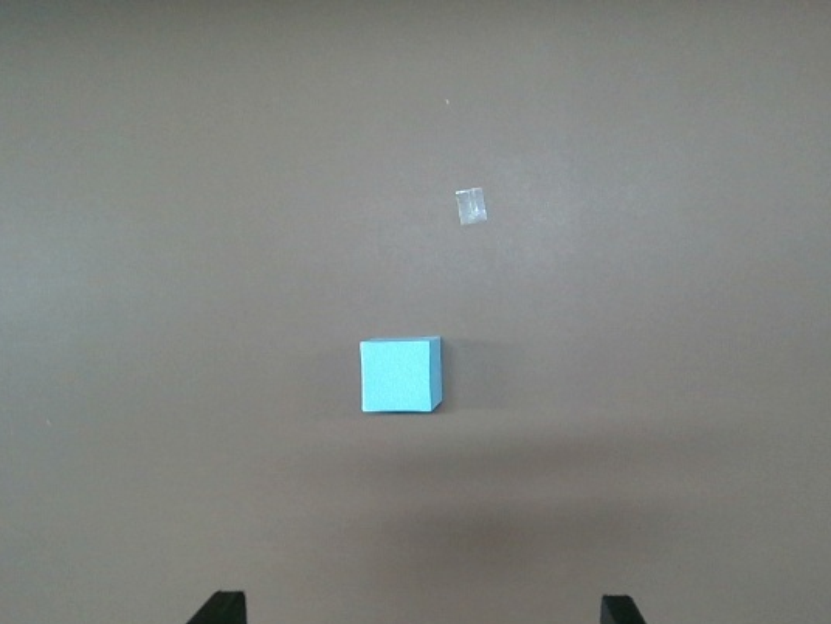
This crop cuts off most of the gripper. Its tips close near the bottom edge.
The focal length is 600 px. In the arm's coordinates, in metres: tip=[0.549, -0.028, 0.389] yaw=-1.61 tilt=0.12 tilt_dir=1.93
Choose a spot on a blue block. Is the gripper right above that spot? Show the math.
Blue block: at (397, 377)
Spot straight below the gripper: (500, 388)
Error right in the image ≈ -0.081 m
Error up in the image ≈ 0.019 m
Image right, in the arm's axes = (cos(yaw), sin(yaw)) = (cos(-1.61), sin(-1.61)) = (-0.039, -0.999)
Image up, in the arm's axes = (-sin(yaw), cos(yaw)) = (0.999, -0.039)
Move = error right * image right + error up * image up = -0.081 * (-0.039, -0.999) + 0.019 * (0.999, -0.039) = (0.022, 0.080) m
New position = tip + move = (0.549, -0.028) + (0.022, 0.080) = (0.571, 0.052) m
Length of the move = sqrt(0.022^2 + 0.080^2) = 0.083 m
Lined up (within 0.02 m)? 0.083 >= 0.02, so no
